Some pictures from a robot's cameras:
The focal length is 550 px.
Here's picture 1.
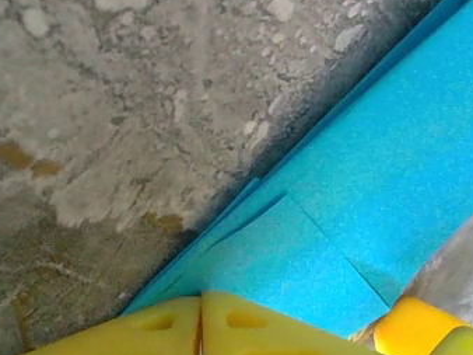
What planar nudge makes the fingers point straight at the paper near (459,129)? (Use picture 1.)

right 5.3 centimeters, then up 2.2 centimeters

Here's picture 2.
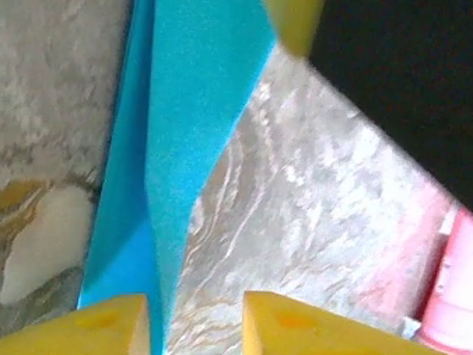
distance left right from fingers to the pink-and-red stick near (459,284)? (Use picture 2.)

right 17.8 centimeters

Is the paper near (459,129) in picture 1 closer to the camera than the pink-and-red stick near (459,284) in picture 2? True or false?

true

